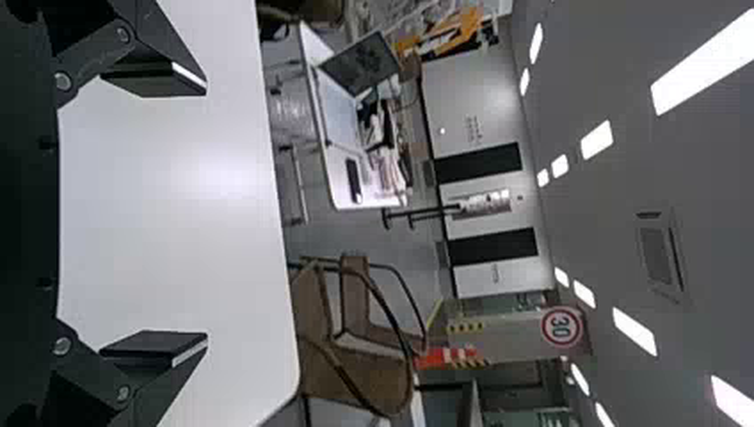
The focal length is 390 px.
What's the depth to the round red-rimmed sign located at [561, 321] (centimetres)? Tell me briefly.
The round red-rimmed sign located at [561, 321] is at a depth of 441.3 centimetres.

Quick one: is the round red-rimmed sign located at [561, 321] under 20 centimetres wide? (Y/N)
N.

